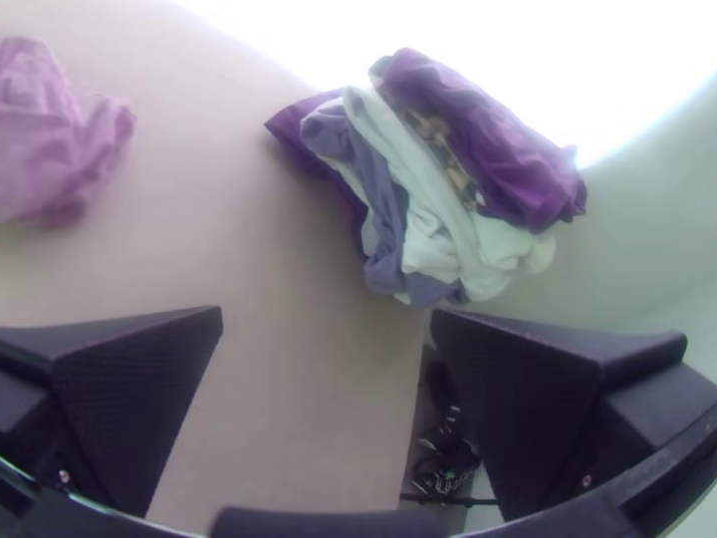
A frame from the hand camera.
At what distance from the camera does the spot at (551, 307) appear in cm? Answer in JSON.
Answer: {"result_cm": 111.3}
Verify: the spot at (73, 321) has smaller depth from the camera than the spot at (297, 430). Answer in JSON.
Answer: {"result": true}
Taking depth into account, what's the distance between the spot at (73, 321) and the spot at (277, 60) in cm? Answer in JSON.
Answer: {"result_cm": 48.2}
Can you tell me which is farther away, the spot at (172, 394) or the spot at (501, 240)? Answer in JSON.
Answer: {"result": "spot at (501, 240)"}
What's the range from the camera to the spot at (170, 154) in cm? Answer in JSON.
Answer: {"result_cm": 29.6}
